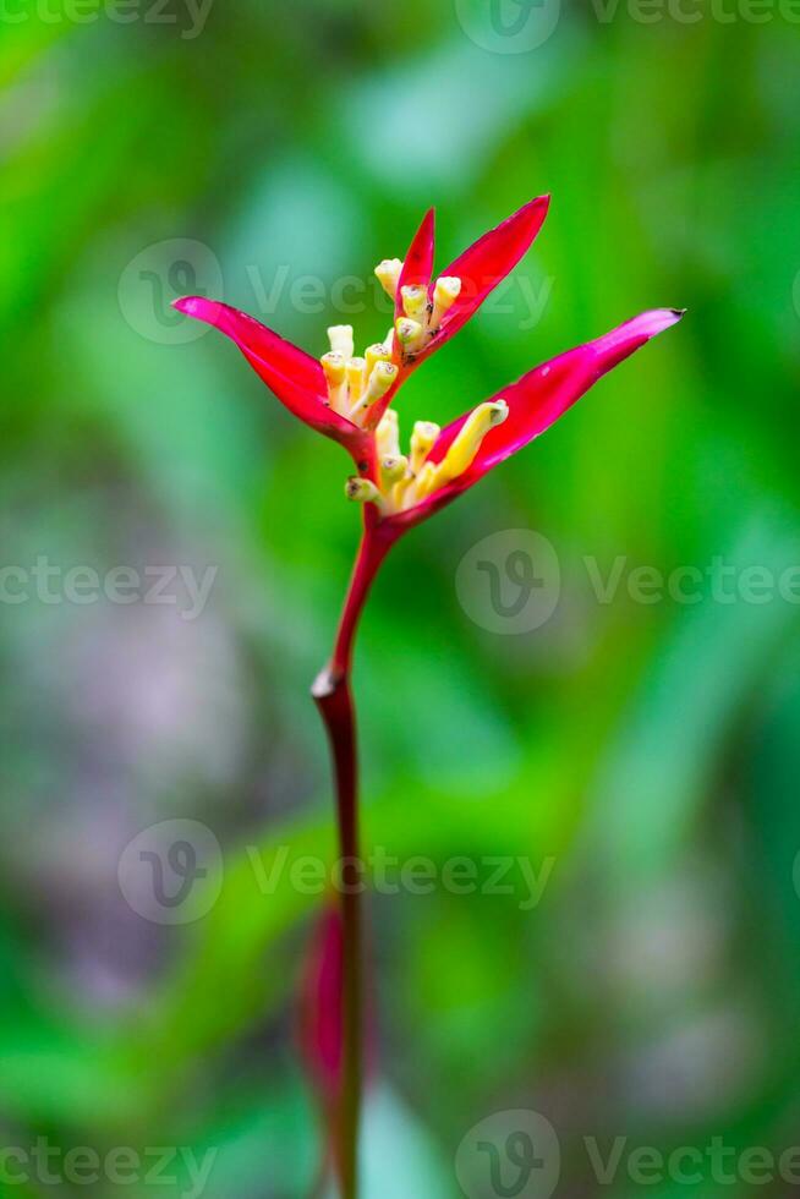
> What's the depth to the red bract @ [535, 406]? Answer in a sentence.
Measured from the camera, the red bract @ [535, 406] is 50.5 centimeters away.
> Along whichever side is longest, how long is the cream colored bud cluster @ [416, 464]? Answer in a sentence.
The real-world length of the cream colored bud cluster @ [416, 464] comes to approximately 4.7 centimeters.
> What depth would a depth sensor at the camera report for the cream colored bud cluster @ [416, 464]? Answer in a sentence.
From the lens, the cream colored bud cluster @ [416, 464] is about 52.0 centimeters away.
